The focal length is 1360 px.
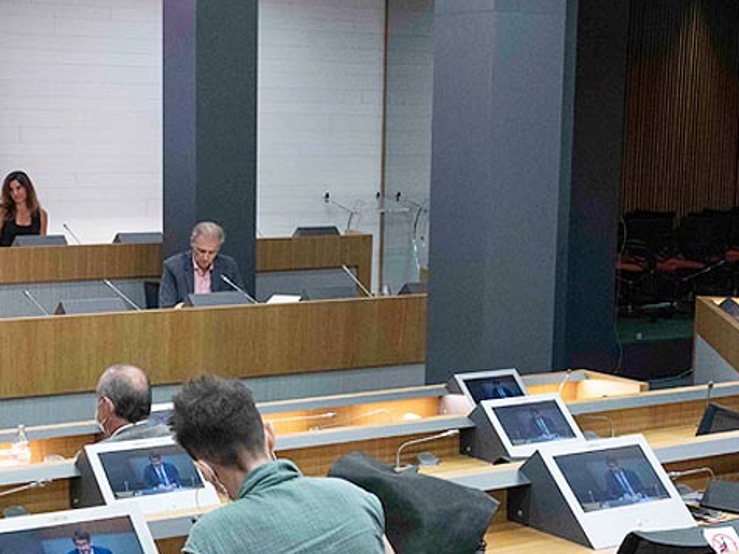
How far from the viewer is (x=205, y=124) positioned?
28.3ft

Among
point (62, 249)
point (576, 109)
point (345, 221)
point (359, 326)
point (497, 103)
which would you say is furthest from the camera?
point (345, 221)

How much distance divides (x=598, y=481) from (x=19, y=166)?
847 centimetres

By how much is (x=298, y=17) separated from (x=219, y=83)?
441 cm

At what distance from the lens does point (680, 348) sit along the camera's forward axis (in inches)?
457

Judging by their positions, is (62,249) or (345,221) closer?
(62,249)

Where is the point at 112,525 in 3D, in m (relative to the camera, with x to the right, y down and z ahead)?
(-0.55, 0.53, 2.88)

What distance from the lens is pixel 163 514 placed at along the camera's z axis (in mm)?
3321

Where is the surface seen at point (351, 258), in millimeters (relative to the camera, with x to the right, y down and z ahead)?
(-144, -146, 10735)

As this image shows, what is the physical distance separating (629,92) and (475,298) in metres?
9.64

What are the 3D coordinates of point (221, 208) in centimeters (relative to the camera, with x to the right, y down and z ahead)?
(-96, -44, 877)

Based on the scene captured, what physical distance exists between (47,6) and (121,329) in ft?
17.7

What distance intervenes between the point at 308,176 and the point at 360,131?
28.9 inches

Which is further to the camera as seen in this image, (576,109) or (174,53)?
(576,109)

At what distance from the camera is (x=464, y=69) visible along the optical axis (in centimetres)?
617

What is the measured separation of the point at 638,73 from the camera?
15364 millimetres

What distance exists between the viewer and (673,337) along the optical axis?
12.1 metres

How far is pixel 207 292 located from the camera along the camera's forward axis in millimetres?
7686

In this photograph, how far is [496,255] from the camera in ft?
20.2

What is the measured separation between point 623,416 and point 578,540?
1.77 m

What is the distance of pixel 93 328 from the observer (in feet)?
22.4

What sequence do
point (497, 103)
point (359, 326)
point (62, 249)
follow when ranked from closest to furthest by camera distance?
point (497, 103), point (359, 326), point (62, 249)
